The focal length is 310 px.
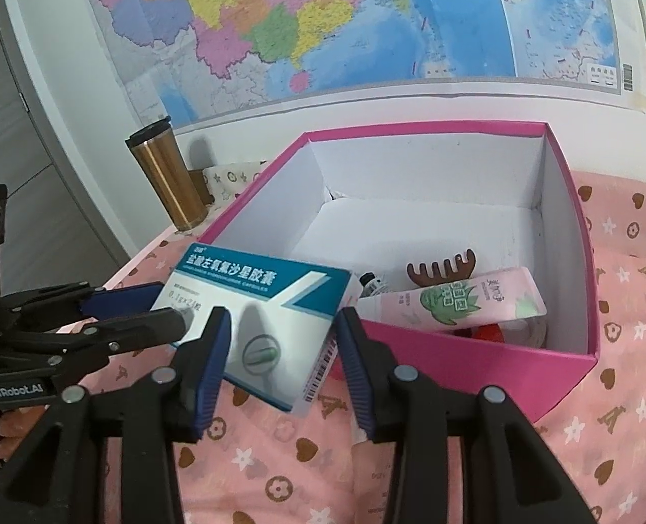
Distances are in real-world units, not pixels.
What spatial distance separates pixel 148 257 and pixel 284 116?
0.311 meters

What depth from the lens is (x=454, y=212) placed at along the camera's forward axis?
13.08 inches

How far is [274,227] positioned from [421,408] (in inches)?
11.44

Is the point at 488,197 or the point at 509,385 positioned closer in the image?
the point at 509,385

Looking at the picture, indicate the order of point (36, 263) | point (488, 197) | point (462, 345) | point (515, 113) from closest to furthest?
point (462, 345) < point (515, 113) < point (488, 197) < point (36, 263)

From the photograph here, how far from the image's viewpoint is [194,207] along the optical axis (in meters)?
0.497

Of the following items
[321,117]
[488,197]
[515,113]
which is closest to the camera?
[515,113]

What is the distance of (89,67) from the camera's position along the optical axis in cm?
53.9

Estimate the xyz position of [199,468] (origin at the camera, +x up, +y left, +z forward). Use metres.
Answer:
(-0.166, 0.090, 0.191)

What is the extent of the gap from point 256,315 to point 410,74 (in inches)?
11.93

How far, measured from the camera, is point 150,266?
1.409 ft

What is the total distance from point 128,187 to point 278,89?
0.797 meters

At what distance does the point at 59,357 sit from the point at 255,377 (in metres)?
0.103

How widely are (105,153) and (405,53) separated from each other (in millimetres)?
991

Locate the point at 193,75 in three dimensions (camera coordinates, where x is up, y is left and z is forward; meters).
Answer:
(0.318, 0.213, 0.427)

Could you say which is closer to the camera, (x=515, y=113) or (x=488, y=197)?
(x=515, y=113)

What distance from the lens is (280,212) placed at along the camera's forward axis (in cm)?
34.4

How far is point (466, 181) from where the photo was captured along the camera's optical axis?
0.313 metres

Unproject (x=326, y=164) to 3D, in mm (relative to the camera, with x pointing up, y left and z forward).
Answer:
(123, -6, 383)

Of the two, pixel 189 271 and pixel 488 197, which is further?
pixel 488 197

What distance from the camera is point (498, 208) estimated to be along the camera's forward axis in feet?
1.021

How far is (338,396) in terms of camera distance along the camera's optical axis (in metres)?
0.230

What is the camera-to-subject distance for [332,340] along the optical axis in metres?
0.123
